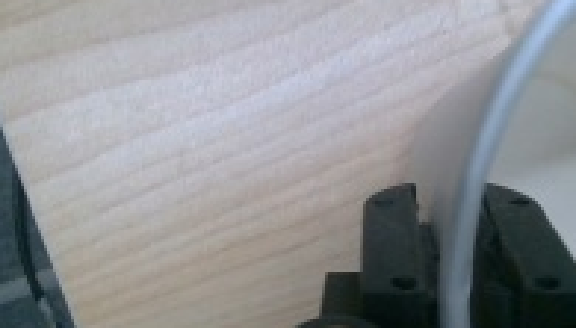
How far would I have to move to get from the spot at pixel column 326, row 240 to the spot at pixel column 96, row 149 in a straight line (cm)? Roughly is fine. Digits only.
7
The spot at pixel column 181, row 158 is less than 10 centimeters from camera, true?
No
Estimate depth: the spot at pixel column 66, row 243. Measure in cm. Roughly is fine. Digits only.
20
